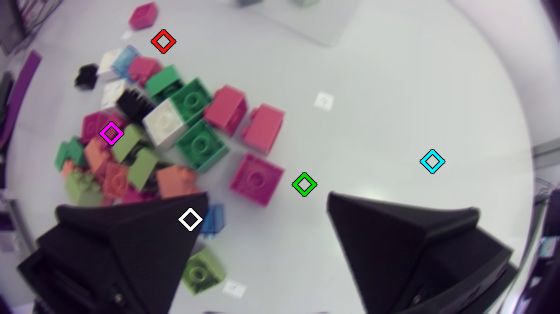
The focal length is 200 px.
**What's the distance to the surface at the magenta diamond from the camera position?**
13.8 centimetres

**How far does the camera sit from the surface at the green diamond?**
17.3 centimetres

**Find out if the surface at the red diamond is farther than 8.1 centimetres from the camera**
yes

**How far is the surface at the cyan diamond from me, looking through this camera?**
18.4 centimetres

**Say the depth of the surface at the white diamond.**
8.4 centimetres

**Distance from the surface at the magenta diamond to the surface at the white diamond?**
13.3 centimetres

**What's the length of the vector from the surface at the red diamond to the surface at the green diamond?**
22.8 centimetres

